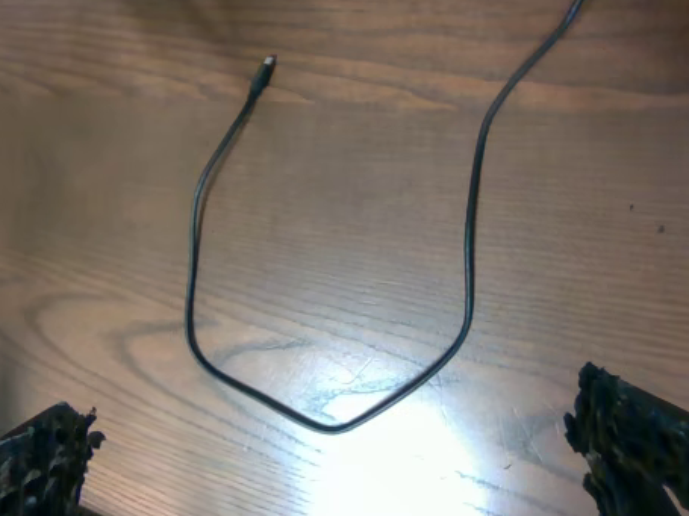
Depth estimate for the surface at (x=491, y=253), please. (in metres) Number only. 0.330
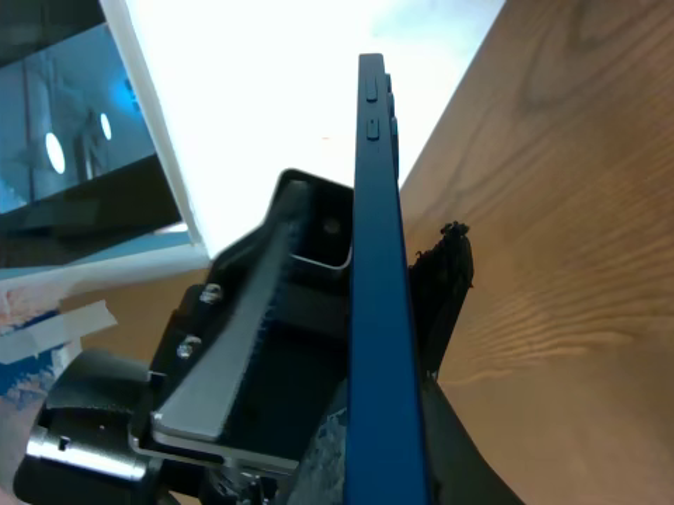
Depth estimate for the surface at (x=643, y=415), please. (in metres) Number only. 0.389
